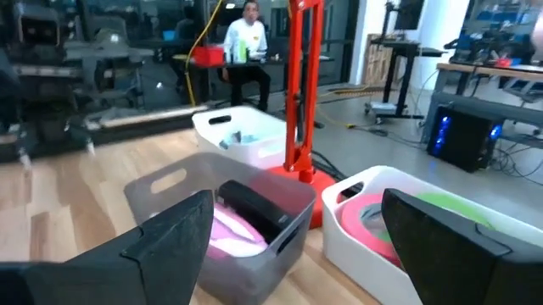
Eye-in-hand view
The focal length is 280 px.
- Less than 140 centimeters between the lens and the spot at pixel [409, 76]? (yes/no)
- No
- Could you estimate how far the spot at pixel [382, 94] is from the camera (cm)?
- 438.1 centimeters
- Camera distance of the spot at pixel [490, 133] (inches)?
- 90.4 inches
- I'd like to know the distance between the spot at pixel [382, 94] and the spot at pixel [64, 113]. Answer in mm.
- 4455 millimeters
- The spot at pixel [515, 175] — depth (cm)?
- 241.1 centimeters
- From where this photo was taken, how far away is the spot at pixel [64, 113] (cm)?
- 55.7 centimeters
